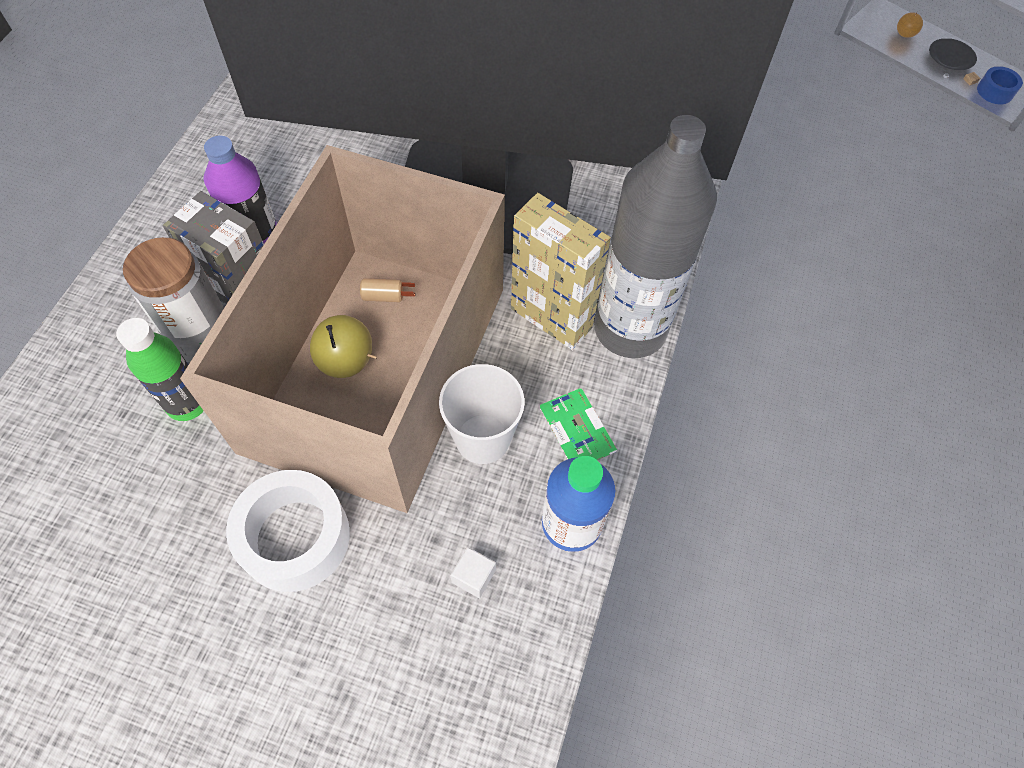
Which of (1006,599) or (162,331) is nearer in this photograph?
(162,331)

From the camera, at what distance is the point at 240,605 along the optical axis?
2.531 feet

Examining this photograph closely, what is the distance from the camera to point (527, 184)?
1023 mm

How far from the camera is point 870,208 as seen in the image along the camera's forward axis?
2.12 metres

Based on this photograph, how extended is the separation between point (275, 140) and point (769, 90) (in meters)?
1.75

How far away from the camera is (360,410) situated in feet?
2.86

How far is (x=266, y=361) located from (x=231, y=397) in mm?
142

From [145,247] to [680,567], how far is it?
4.045ft

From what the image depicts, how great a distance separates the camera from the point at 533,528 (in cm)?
81.4

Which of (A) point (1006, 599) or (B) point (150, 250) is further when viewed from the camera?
(A) point (1006, 599)

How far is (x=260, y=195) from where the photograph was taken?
91.7cm

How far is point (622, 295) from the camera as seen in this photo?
819 mm

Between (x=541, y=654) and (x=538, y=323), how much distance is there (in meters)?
0.37

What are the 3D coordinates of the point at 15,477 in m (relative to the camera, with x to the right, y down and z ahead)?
(-0.524, 0.099, 0.829)

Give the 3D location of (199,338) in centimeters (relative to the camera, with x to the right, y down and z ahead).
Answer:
(-34.0, -5.0, 85.4)

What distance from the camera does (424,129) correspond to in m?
0.93

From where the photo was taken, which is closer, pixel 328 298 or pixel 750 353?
pixel 328 298
